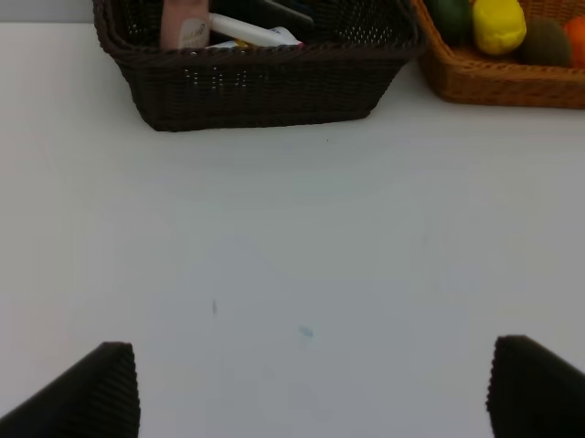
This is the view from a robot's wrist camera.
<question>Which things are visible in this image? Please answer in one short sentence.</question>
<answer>Two woven baskets holding various items stand on a white surface, with dark gripper fingers at the lower corners.</answer>
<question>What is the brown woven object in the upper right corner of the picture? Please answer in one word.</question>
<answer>Basket</answer>
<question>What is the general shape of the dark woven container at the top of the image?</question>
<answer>Rectangular with tapered sides</answer>
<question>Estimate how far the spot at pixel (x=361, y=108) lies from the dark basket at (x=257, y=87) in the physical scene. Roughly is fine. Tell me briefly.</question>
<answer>Around 12 centimetres, point to point.</answer>
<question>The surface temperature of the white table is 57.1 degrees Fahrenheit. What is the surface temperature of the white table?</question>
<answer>57.1 degrees Fahrenheit</answer>
